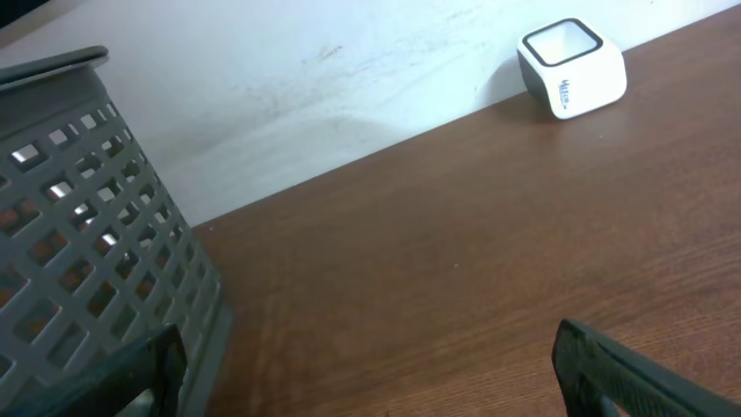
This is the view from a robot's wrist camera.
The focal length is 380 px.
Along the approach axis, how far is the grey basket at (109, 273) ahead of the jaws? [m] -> Roughly 0.140 meters ahead of the tips.
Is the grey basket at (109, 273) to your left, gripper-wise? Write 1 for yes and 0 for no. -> 1
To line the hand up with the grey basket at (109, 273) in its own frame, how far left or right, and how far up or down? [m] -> It's 0.181 meters left and 0.081 meters down.
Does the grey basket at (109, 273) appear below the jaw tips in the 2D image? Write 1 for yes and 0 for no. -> 0.
